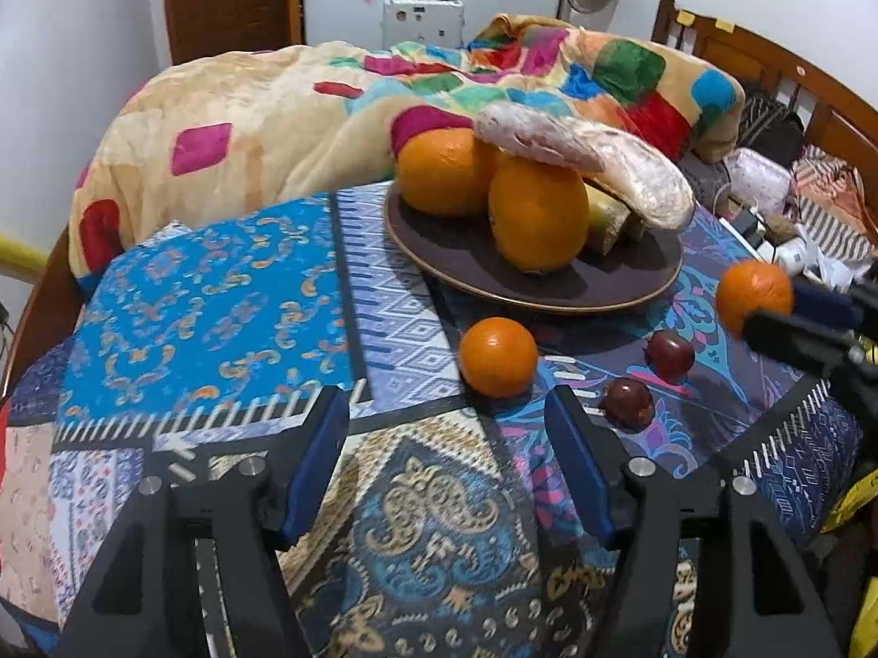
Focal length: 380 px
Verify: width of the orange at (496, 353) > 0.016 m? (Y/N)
Y
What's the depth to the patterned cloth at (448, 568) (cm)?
I'd say 10.6 cm.
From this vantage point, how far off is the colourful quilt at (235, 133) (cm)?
Somewhere near 40.4 cm.
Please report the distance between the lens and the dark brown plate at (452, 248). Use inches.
I'd say 8.5 in.
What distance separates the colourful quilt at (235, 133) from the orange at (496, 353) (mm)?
Just about 464 mm.
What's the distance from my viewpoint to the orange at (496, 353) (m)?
Close to 0.143 m.
